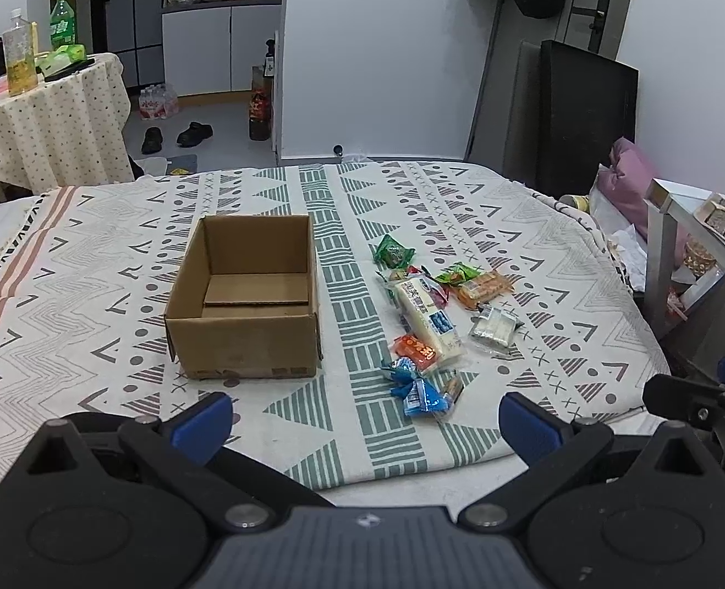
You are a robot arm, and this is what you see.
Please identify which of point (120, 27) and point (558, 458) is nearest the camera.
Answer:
point (558, 458)
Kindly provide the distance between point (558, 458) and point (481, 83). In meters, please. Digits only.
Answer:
2.00
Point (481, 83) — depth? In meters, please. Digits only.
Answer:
1.70
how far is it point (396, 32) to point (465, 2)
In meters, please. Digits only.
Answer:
0.35
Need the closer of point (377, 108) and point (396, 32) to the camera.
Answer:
point (396, 32)
